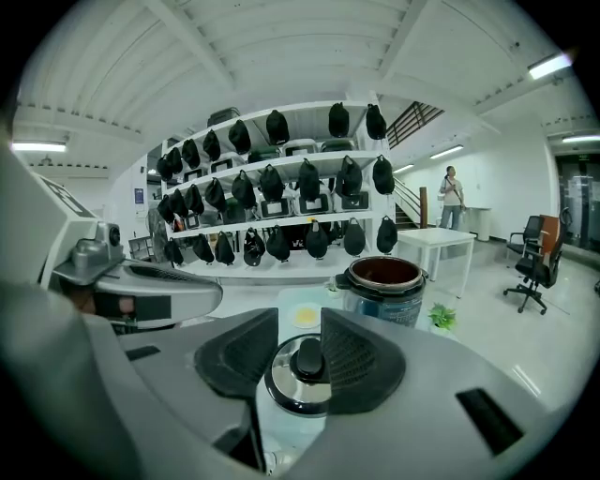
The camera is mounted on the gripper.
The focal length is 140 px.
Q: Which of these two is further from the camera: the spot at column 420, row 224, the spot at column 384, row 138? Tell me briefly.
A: the spot at column 420, row 224
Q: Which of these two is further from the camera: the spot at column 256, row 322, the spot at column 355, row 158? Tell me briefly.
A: the spot at column 355, row 158
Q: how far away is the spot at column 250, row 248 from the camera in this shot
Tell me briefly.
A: Estimated at 104.7 centimeters.
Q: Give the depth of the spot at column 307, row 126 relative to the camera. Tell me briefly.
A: Estimated at 109.4 centimeters.
